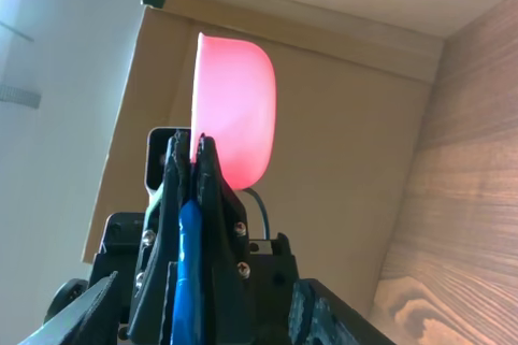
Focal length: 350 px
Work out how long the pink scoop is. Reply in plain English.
About 6.2 centimetres, I think.
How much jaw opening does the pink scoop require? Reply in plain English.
roughly 3.3 centimetres
